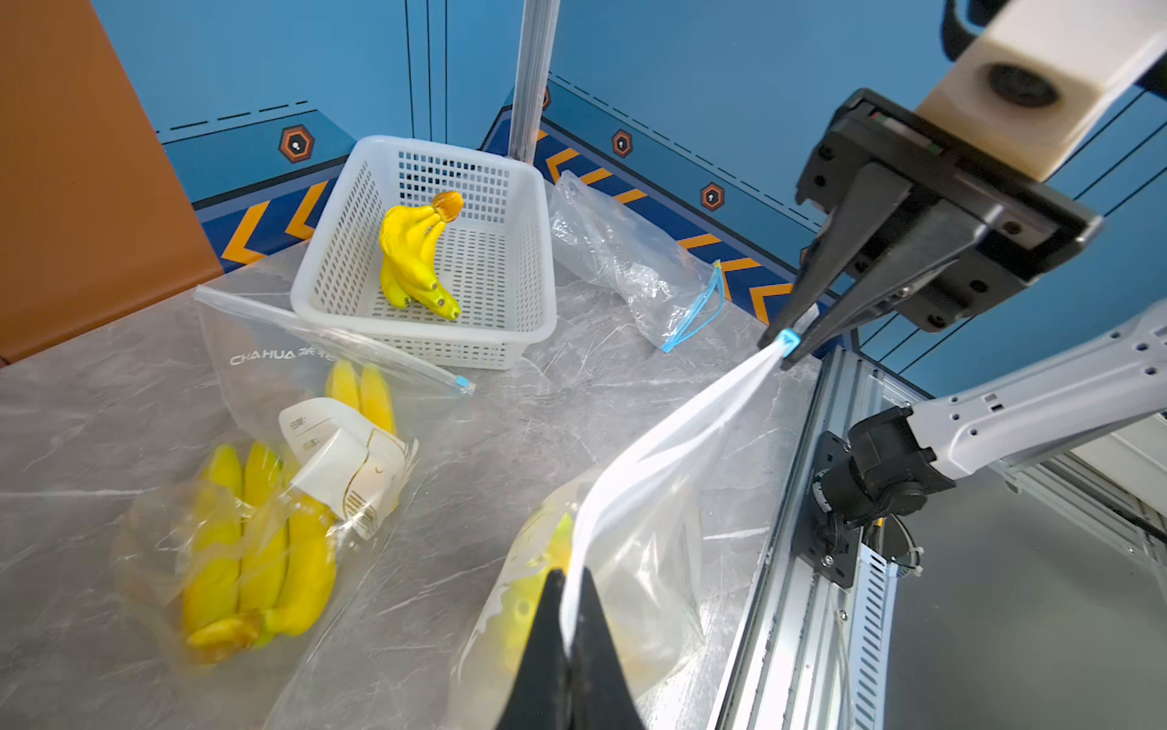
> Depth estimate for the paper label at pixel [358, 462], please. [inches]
About 11.7 inches
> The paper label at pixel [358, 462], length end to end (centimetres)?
About 9.3 centimetres
